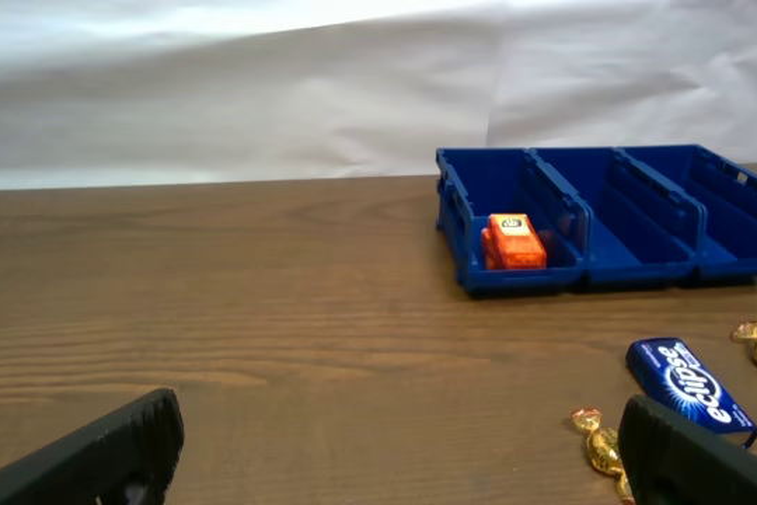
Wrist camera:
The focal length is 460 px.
Input: How far to the side of the end effector does the tray at <625, 240> lie?
[A] 0.218 m right [B] 0.218 m left
Output: A
Input: Approach-axis distance from fingertips to the tray at <625, 240>, please.
[A] 0.367 m [B] 0.239 m [C] 0.101 m [D] 0.155 m
Output: A
